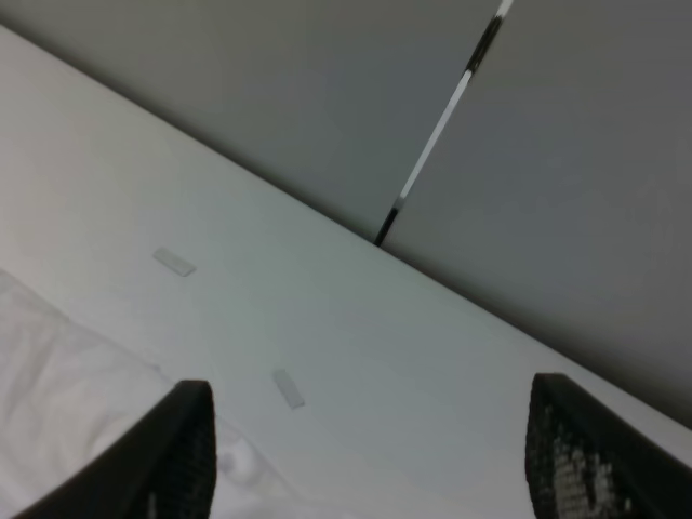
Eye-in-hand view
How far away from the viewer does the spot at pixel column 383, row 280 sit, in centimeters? 56.4 cm
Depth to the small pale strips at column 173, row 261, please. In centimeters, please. 50.8 cm
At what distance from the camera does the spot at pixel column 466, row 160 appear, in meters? 0.501 m
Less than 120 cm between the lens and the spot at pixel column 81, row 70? Yes
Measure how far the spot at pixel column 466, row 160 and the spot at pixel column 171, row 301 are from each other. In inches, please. 9.6 in
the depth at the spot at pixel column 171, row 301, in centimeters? 48.7 cm
